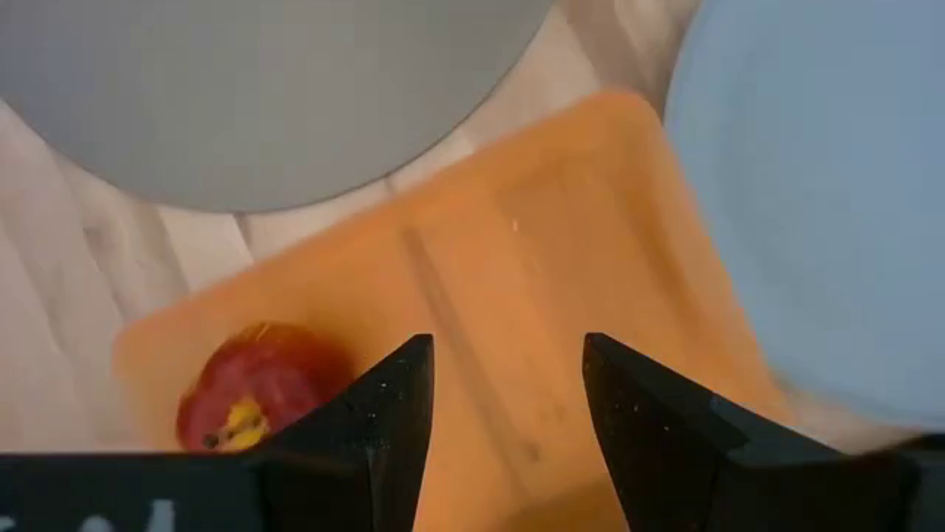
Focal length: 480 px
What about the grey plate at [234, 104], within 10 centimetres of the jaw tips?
no

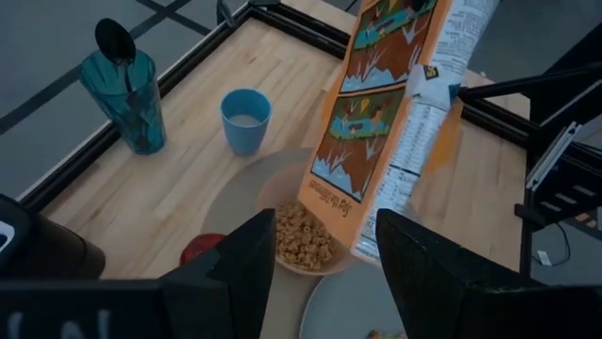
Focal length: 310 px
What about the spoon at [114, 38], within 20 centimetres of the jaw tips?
no

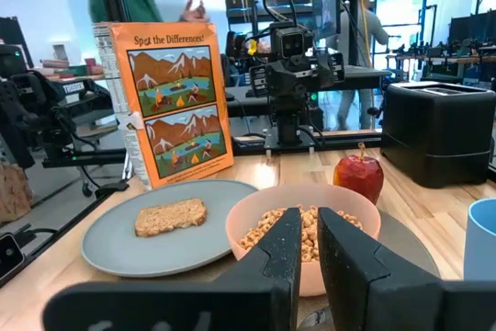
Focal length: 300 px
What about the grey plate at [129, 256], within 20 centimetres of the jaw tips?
no

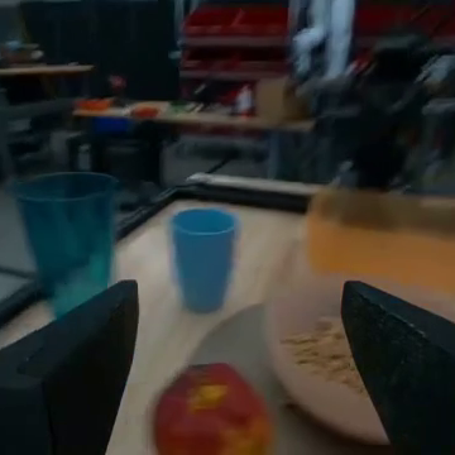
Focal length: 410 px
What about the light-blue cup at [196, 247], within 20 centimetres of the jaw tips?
no

